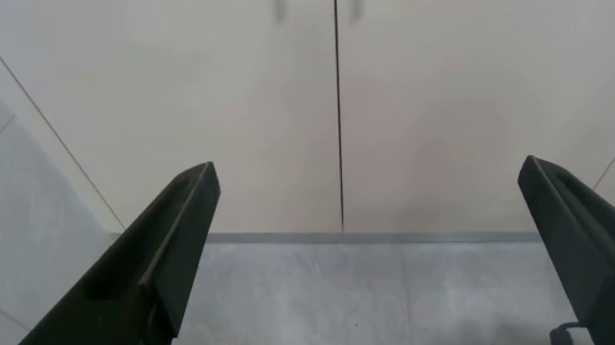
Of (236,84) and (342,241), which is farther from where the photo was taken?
(342,241)

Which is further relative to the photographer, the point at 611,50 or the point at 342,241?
the point at 342,241

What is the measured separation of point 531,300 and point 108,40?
76.5 cm

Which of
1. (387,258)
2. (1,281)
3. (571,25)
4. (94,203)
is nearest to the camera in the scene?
(571,25)

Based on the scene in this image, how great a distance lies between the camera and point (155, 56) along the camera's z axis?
47.1cm

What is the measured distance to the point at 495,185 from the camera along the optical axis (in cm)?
60.9

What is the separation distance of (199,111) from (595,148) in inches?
21.37

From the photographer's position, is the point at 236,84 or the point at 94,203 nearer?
the point at 236,84

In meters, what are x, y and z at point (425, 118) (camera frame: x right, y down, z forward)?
(0.151, -0.070, 0.518)

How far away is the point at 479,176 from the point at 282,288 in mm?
400

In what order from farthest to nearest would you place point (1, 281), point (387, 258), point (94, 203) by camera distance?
point (387, 258) → point (94, 203) → point (1, 281)

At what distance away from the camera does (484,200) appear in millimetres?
634

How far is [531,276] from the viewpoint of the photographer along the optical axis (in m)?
0.734

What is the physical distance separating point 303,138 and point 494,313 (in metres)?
0.470

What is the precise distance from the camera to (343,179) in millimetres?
610

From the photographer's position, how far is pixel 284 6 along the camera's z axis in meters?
0.423

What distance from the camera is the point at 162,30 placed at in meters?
0.448

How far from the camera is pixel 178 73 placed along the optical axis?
0.486 m

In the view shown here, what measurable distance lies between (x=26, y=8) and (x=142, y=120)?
0.159m

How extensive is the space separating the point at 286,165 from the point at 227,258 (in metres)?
0.300

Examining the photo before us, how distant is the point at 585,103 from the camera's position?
0.491m

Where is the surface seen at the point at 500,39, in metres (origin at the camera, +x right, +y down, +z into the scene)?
(0.210, -0.146, 0.435)

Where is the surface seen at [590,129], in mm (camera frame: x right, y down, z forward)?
(380, -59, 520)
